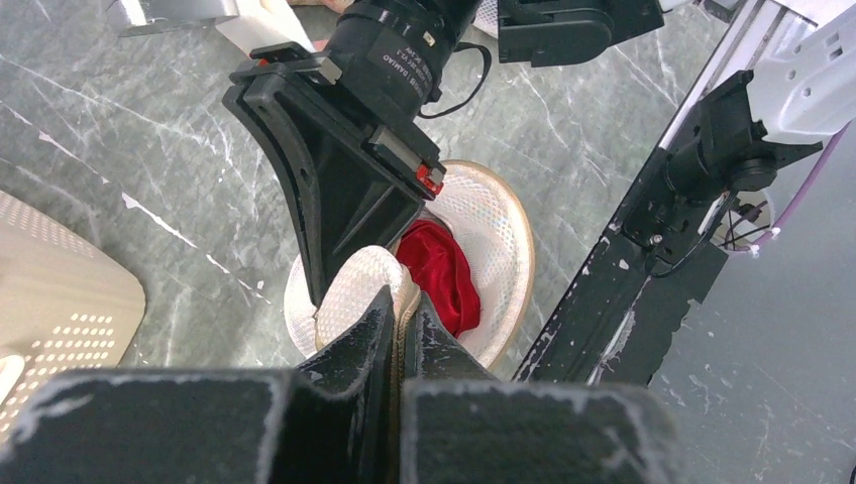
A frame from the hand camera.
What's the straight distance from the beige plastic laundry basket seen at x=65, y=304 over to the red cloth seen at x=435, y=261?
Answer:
27.0 centimetres
